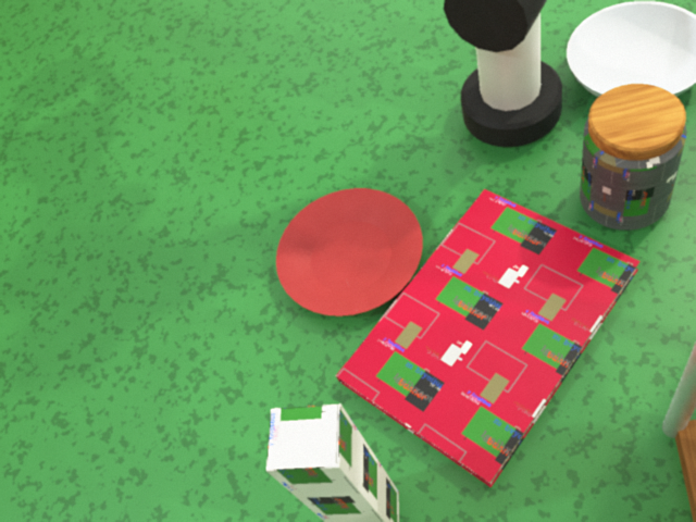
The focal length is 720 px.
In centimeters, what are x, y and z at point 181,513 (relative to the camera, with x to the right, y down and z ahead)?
(-14.2, 21.5, 61.5)

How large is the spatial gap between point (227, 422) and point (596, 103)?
42.1 centimetres

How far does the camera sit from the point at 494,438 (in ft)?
1.88

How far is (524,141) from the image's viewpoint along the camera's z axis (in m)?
0.73

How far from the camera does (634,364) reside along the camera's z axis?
59.3 cm

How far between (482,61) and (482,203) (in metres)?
0.14

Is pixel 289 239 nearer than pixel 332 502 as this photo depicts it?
No

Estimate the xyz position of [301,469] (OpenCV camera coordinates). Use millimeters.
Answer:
(-26, 116, 403)

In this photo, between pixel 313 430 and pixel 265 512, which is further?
pixel 265 512

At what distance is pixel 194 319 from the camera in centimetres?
71.6

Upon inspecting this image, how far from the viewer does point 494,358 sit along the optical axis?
60.7 centimetres

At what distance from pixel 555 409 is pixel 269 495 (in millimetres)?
248

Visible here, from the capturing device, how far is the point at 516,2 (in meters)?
0.58

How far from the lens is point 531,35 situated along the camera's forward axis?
64.7cm

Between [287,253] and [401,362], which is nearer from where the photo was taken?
[401,362]

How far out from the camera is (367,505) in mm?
471

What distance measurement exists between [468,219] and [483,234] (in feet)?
0.08

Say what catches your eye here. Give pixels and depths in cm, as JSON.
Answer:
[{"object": "box", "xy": [330, 465], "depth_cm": 39.9}, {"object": "bowl", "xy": [635, 48], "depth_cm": 76.3}, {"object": "plate", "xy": [349, 251], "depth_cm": 71.1}, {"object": "jar", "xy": [631, 156], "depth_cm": 57.2}]
